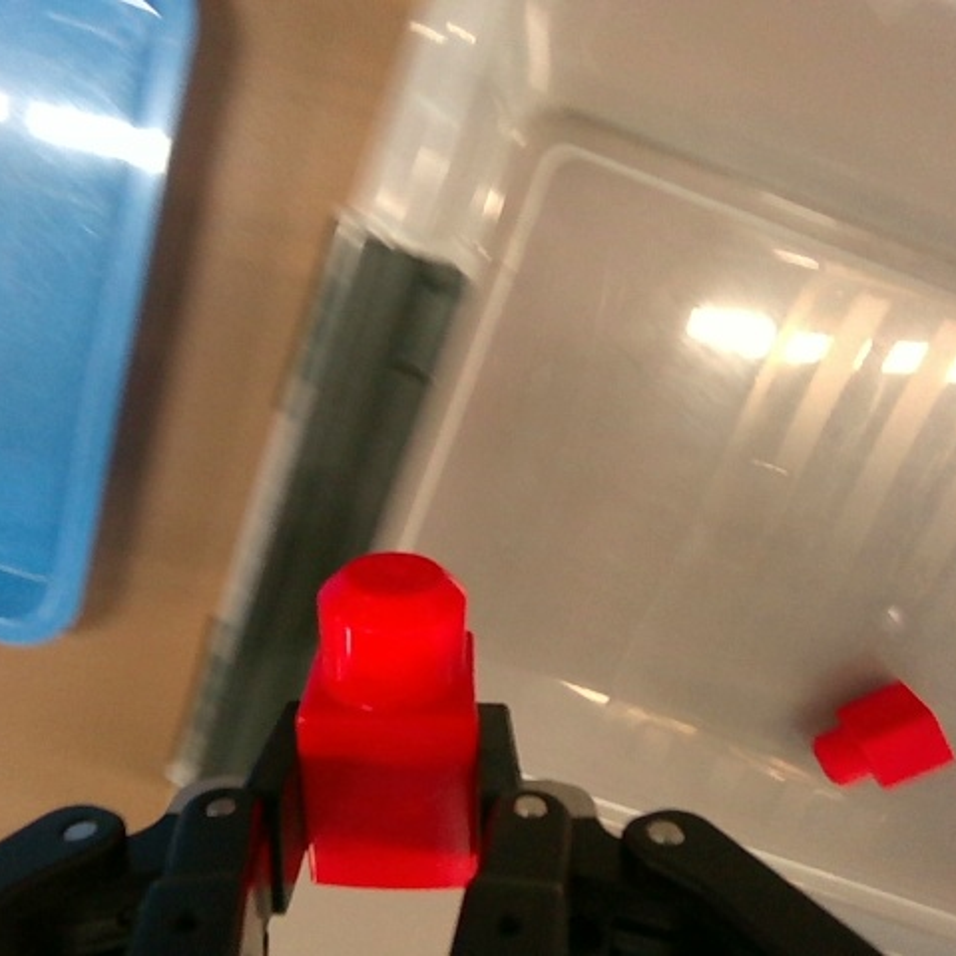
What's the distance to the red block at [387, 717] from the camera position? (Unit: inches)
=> The red block at [387, 717] sits about 5.2 in away.
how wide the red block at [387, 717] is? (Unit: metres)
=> Approximately 0.031 m.
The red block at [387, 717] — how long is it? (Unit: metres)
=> Roughly 0.060 m.
